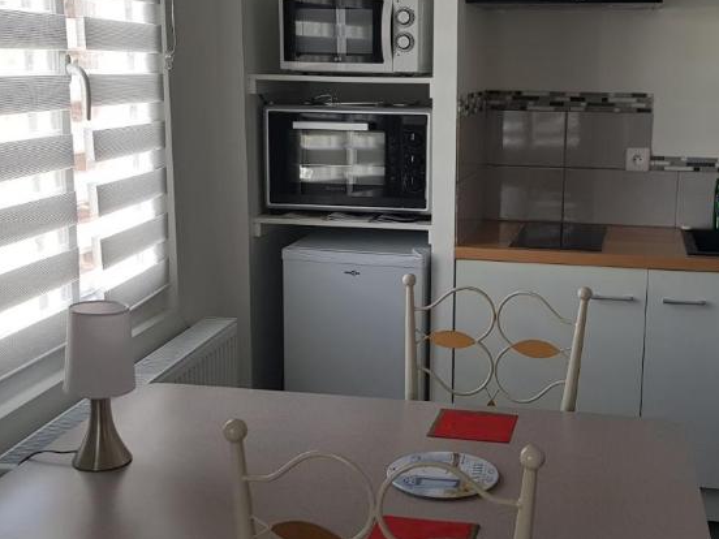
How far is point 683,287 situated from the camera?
3.11m

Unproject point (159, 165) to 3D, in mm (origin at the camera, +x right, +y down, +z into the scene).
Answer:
(-573, -299, 2991)

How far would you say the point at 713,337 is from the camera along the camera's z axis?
3.12 m

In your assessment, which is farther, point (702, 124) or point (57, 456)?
point (702, 124)

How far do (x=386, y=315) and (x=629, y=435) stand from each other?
4.44 ft

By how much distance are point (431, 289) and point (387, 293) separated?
15 centimetres

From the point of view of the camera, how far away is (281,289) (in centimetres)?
374

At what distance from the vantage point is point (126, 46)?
9.02ft

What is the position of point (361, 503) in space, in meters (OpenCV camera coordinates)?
(0.00, 0.41, 1.79)

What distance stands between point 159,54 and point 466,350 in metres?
1.33

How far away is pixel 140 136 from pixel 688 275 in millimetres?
1693

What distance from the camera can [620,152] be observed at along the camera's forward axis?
3677 mm

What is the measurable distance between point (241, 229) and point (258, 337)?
0.40 m

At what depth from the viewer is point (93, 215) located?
264 cm

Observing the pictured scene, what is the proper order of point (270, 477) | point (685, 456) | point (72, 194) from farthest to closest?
point (72, 194) → point (685, 456) → point (270, 477)

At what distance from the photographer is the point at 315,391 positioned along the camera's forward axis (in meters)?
3.44

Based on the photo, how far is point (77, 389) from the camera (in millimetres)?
1943

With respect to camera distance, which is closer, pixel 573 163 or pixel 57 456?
pixel 57 456

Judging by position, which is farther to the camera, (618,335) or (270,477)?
(618,335)

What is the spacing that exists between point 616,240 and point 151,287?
5.10 feet

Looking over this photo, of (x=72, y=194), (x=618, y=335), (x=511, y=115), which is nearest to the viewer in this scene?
(x=72, y=194)

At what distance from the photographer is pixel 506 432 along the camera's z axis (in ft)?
6.84

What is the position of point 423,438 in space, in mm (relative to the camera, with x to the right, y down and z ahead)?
(132, 345, 2070)
